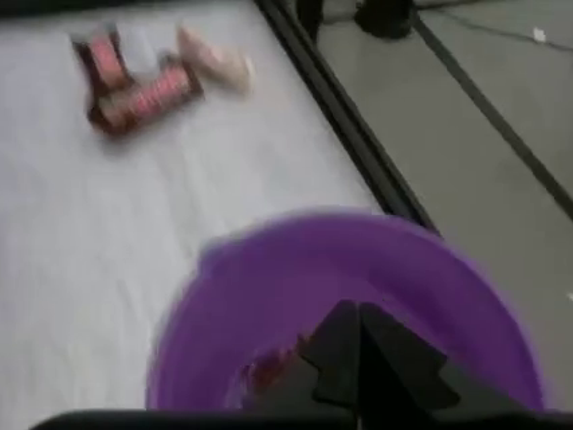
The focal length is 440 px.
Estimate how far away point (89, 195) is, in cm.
31.0
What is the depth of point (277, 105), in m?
0.383
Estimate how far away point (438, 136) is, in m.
1.607
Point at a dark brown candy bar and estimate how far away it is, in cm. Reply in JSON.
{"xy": [125, 109], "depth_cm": 32.8}
